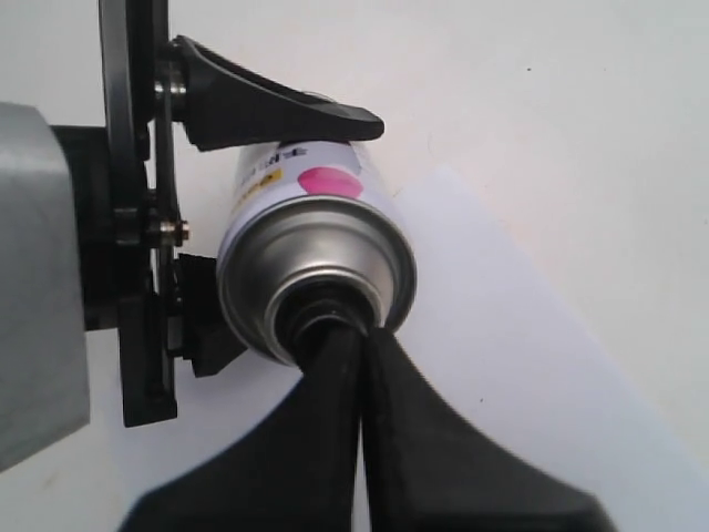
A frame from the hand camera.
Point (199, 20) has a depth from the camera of 46 cm.
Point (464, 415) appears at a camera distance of 23 cm.
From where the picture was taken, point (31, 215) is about 10 cm away.
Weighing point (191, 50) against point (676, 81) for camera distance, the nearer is point (191, 50).
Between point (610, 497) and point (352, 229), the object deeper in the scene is point (610, 497).
